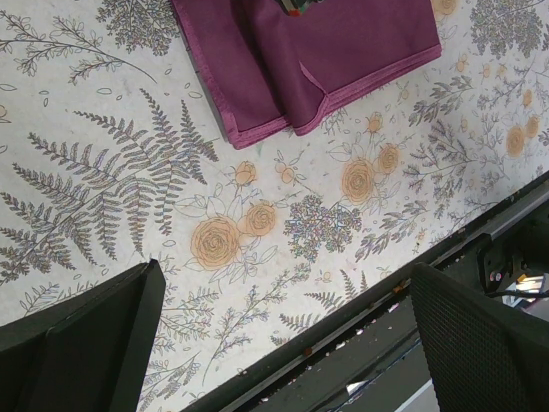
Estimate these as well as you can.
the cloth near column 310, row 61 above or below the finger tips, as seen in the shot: Above
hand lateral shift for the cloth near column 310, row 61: Right by 1.8 centimeters
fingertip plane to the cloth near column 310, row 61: 23.4 centimeters
